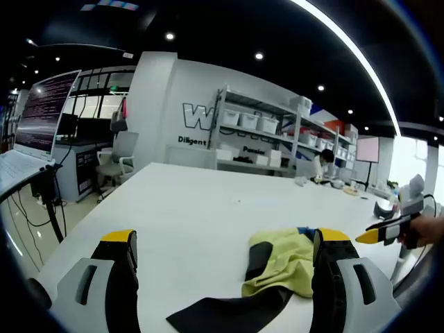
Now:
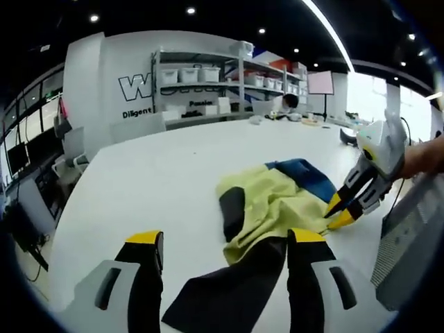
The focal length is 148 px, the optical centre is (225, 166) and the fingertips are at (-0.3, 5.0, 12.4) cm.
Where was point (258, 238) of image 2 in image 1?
[272, 284]
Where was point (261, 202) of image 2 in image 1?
[283, 259]
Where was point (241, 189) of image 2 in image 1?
[271, 244]
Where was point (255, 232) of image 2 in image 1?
[271, 279]
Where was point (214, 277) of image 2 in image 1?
[227, 301]
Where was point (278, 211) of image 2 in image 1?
[294, 268]
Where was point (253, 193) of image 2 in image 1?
[279, 250]
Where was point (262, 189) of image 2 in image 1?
[288, 248]
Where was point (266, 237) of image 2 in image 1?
[278, 285]
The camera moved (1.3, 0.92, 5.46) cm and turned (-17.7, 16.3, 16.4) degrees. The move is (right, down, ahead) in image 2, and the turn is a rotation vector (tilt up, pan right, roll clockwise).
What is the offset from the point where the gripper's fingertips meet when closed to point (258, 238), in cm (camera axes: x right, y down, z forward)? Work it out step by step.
Match in image 1: (272, 284)
Lens distortion: too large to triangulate
Depth ≈ 15.3 cm
Right of the camera ≈ 3.9 cm
Down from the camera ≈ 8.4 cm
From the fingertips = (right, down, depth) − fingertips = (3.9, 8.4, 15.3) − (-0.3, 5.0, 12.4) = (4.2, 3.4, 2.9) cm
Would closing now pinch that exact spot? no
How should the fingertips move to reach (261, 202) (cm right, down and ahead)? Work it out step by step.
Match in image 1: (283, 259)
Lens distortion: too large to triangulate
Depth ≈ 19.7 cm
Right of the camera ≈ 5.1 cm
Down from the camera ≈ 5.1 cm
From the fingertips = (right, down, depth) − fingertips = (5.1, 5.1, 19.7) − (-0.3, 5.0, 12.4) = (5.4, 0.1, 7.3) cm
Would closing now pinch that exact spot? no
